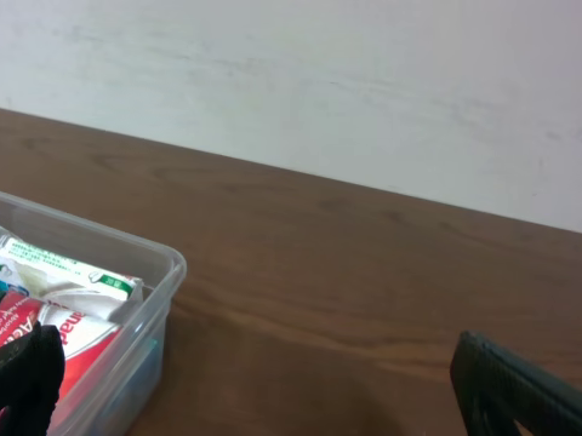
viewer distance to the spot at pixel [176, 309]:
32.7 centimetres
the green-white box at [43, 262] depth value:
22.3 centimetres
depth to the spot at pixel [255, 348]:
31.0 centimetres
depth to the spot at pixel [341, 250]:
45.3 centimetres
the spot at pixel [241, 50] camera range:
53.5 centimetres
